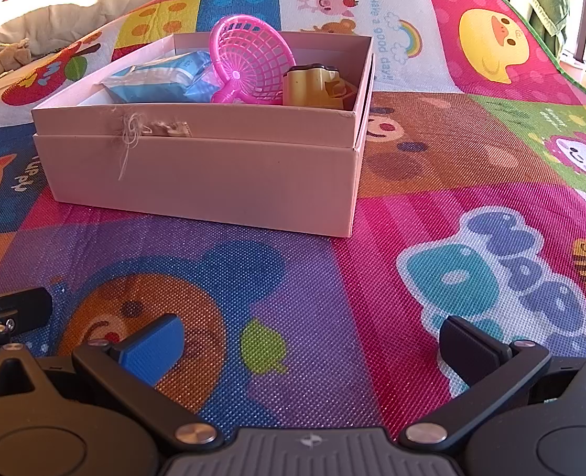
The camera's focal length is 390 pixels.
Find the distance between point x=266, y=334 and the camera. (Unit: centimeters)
15.6
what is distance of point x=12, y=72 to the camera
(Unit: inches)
38.5
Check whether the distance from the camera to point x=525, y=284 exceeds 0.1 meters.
yep
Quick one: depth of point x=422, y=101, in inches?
13.9
